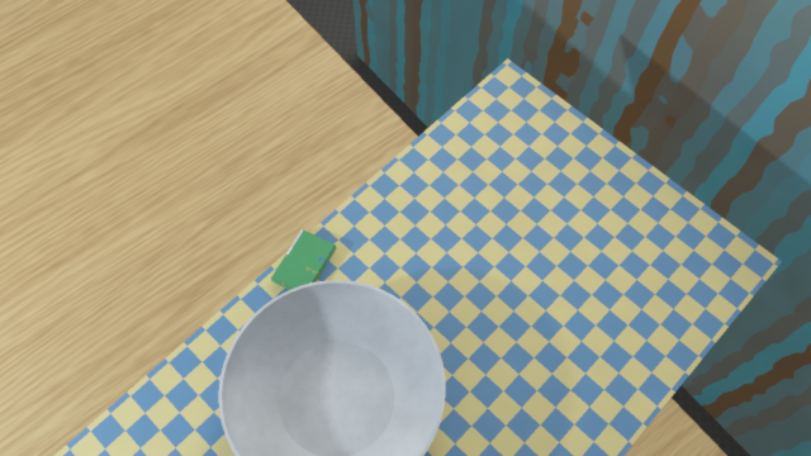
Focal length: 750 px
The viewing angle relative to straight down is 26 degrees.
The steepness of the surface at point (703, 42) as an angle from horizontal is 90 degrees.
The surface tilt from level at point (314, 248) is 0 degrees.
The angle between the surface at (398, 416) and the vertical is 64 degrees.
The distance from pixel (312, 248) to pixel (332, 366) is 0.107 m.
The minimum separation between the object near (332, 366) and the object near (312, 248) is 0.020 m.
